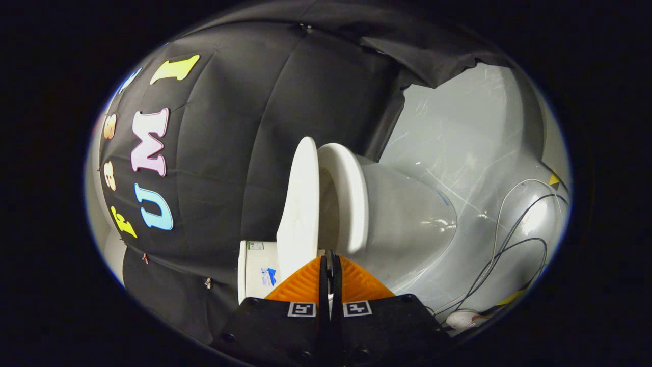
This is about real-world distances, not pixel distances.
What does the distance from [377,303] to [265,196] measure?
2.362 feet

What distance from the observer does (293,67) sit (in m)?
0.455

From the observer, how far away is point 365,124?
0.672 metres

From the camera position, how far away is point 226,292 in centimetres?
89.5

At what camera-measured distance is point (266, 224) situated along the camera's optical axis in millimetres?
790

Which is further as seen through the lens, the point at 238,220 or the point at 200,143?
the point at 238,220

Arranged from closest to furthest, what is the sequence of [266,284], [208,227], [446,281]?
[446,281] → [266,284] → [208,227]

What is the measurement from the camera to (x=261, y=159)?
2.042ft

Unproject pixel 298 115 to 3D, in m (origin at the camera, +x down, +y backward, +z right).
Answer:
(-0.330, -0.575, -0.123)

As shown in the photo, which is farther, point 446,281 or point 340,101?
point 340,101

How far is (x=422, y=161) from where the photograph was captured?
0.438 meters

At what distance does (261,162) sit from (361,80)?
58.2 cm

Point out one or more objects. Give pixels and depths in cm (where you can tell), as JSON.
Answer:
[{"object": "black cloth wall", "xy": [244, 127], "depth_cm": 53.6}, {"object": "seat", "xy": [351, 195]}]

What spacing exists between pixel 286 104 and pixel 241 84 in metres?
0.211

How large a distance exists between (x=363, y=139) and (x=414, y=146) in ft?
0.912

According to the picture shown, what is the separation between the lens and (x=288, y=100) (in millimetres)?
531

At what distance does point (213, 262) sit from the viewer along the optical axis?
2.675 feet

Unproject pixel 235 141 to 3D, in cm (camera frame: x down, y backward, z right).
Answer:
(-21.6, -55.0, -37.0)
